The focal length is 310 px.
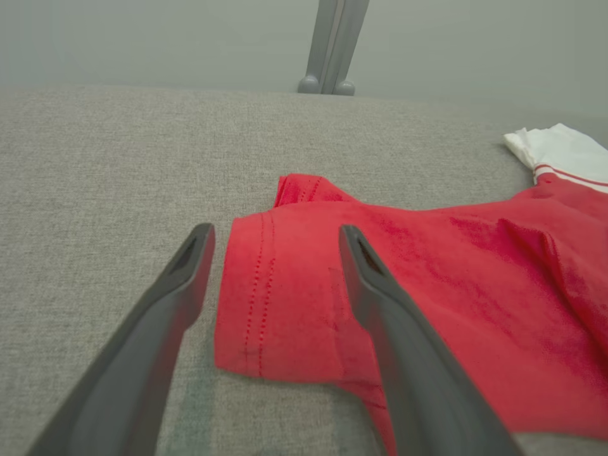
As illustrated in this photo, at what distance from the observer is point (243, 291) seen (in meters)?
0.12

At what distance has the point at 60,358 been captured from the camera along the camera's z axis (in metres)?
0.12

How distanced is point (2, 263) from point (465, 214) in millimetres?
233

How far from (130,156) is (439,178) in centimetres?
21.5

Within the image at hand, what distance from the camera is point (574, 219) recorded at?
0.17 metres

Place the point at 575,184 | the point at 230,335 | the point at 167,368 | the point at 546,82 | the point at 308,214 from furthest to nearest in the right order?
the point at 546,82, the point at 575,184, the point at 308,214, the point at 230,335, the point at 167,368

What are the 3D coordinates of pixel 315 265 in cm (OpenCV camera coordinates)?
(0.5, 1.4, 12.3)

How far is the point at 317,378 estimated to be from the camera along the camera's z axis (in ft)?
0.40

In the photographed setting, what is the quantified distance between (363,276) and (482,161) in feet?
0.73

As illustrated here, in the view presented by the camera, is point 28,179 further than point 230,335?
Yes

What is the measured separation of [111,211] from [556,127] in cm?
40.0

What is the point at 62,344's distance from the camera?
0.12 m

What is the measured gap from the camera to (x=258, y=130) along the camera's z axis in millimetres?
235

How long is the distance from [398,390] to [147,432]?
0.171ft

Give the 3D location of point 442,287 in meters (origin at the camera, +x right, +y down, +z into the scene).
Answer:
(0.060, 0.026, 0.143)

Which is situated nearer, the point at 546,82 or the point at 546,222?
the point at 546,222

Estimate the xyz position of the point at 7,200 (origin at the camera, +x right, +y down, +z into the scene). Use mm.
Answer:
(-169, -15, 155)

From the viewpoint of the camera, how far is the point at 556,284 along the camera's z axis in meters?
0.15

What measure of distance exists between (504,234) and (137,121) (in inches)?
9.68

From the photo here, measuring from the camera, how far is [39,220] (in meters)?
0.15

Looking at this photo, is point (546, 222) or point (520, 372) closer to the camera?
point (520, 372)

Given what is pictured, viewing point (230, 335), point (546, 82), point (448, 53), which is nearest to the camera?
point (230, 335)

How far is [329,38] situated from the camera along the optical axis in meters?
0.53
